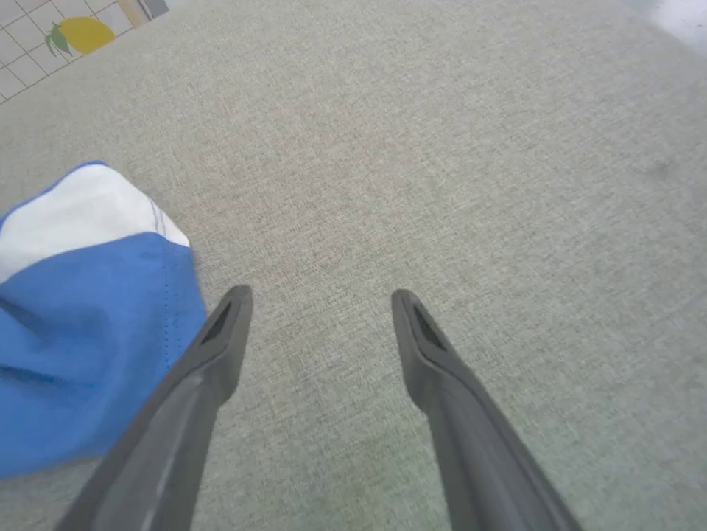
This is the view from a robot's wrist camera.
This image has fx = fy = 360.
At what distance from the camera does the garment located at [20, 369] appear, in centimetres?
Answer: Roughly 13.0 centimetres from the viewpoint.
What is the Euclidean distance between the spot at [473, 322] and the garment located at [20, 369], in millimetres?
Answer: I'd say 178 millimetres.
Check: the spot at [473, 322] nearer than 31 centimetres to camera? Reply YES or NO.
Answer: YES
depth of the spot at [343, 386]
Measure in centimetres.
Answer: 13.0 centimetres or so.
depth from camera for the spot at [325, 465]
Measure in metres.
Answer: The camera is 0.120 metres from the spot at [325, 465].
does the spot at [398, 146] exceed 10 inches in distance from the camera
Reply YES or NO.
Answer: NO
